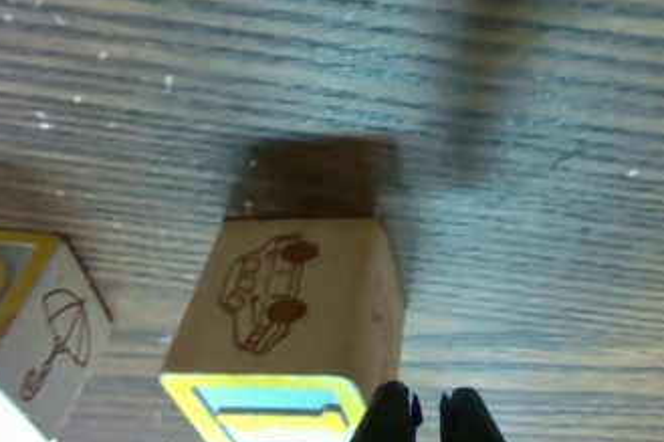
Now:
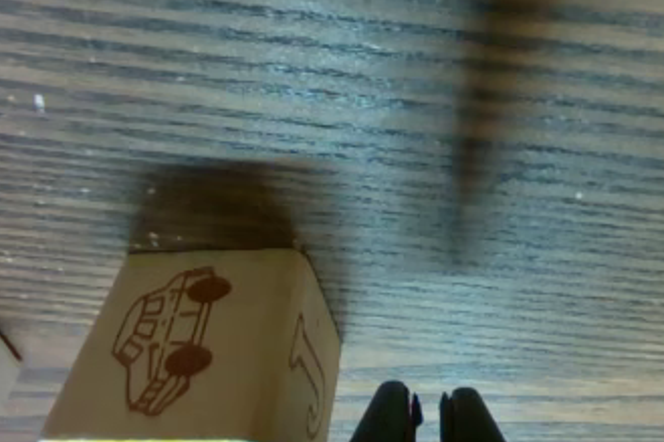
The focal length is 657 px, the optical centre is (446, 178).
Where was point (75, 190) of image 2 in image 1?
[186, 161]
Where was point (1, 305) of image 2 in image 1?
[102, 268]
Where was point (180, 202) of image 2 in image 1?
[277, 174]
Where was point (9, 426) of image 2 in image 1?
[94, 386]
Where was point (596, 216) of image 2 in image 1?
[646, 193]
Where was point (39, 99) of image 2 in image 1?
[168, 79]
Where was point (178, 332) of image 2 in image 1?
[275, 286]
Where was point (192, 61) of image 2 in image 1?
[304, 47]
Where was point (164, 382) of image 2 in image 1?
[267, 327]
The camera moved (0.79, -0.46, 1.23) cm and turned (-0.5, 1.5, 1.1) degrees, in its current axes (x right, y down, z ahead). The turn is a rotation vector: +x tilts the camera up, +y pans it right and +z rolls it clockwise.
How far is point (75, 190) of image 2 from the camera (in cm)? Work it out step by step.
In image 1: (186, 161)
Lens distortion: small
Corrected for the turn = (186, 161) rotated by (0.5, -1.5, -1.1) degrees = (165, 160)
Shift in x = 165 - 75 = 90 px
Pixels from centre = 165 - 446 = -281 px
Depth = (focal length × move right - pixels from centre × move ahead) / shift = (657 × 0.79 - (-281) × 1.23) / 90 = (519.03 - (-345.63)) / 90 = 864.66 / 90 = 9.6 cm
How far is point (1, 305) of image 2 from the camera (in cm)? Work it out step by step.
In image 1: (102, 268)
Lens distortion: small
Corrected for the turn = (102, 268) rotated by (0.5, -1.5, -1.1) degrees = (82, 270)
Shift in x = 82 - 1 = 81 px
Pixels from centre = 82 - 446 = -364 px
Depth = (focal length × move right - pixels from centre × move ahead) / shift = (657 × 0.79 - (-364) × 1.23) / 81 = (519.03 - (-447.72)) / 81 = 966.75 / 81 = 11.9 cm
